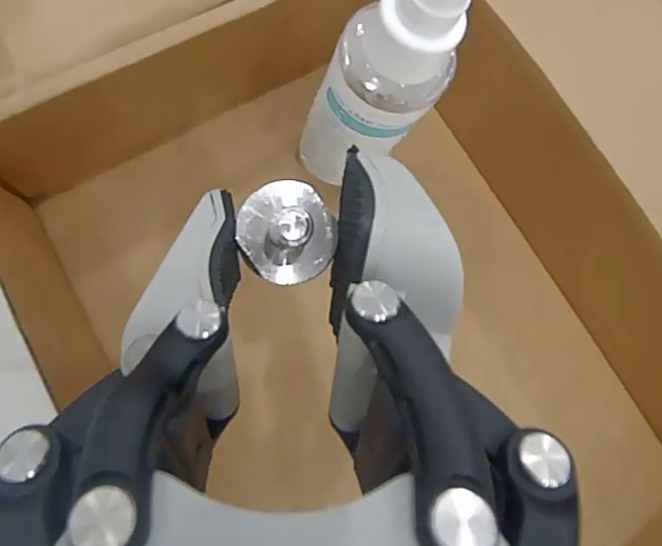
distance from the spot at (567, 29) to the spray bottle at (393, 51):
13.5 cm
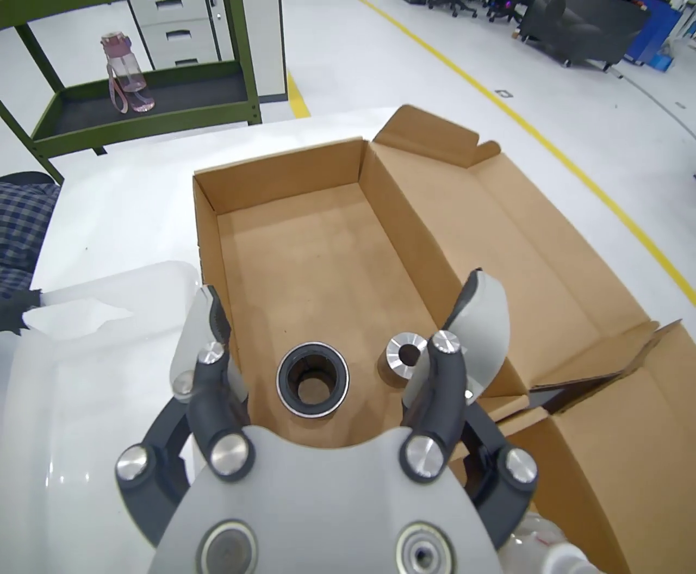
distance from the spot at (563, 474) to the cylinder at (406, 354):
14.0 cm
